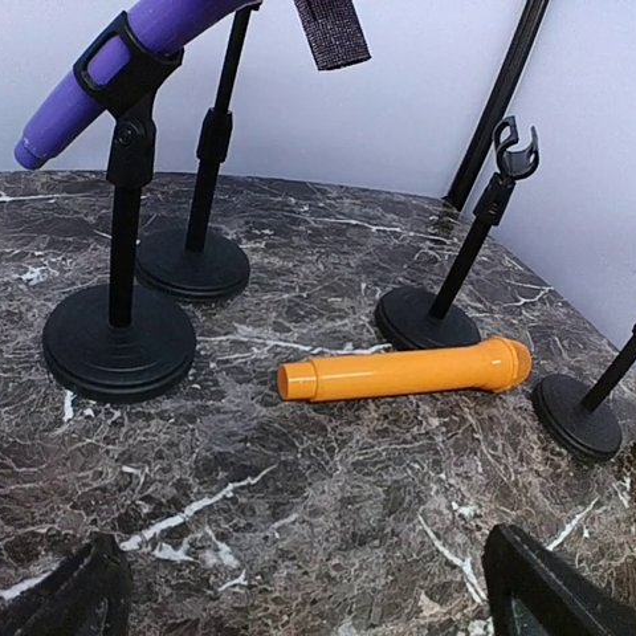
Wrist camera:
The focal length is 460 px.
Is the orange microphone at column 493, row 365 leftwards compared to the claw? no
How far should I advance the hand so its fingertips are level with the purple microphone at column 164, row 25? 14.8cm.
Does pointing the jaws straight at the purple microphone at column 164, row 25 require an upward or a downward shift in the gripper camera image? It has to go up to point at the purple microphone at column 164, row 25.
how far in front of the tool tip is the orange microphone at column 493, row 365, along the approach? Roughly 25.1cm.
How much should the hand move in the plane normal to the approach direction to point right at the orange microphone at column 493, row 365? To line the gripper up with the orange microphone at column 493, row 365 in its own frame, it should move 16.0cm to the right and 9.3cm down.
